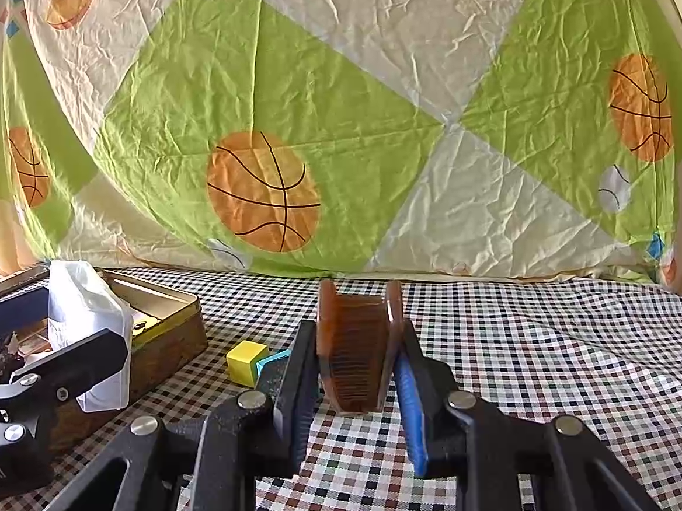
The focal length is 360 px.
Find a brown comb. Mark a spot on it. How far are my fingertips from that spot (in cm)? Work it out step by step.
Where the fingertips would meet: pixel (356, 337), depth ≈ 12.9 cm
Brown comb: pixel (359, 330), depth ≈ 10.7 cm
Ahead = object depth - fingertip depth = 10.7 - 12.9 = -2.2 cm
Right of the fingertips ≈ 0.1 cm
Down from the fingertips ≈ -0.8 cm
Distance = √(ahead² + right² + down²) = √((-2.2)² + 0.1² + (-0.8)²) = 2.3 cm
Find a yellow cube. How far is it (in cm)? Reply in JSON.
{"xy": [243, 359], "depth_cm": 26.5}
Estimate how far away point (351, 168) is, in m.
0.43
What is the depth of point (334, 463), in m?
0.19
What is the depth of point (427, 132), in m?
0.41
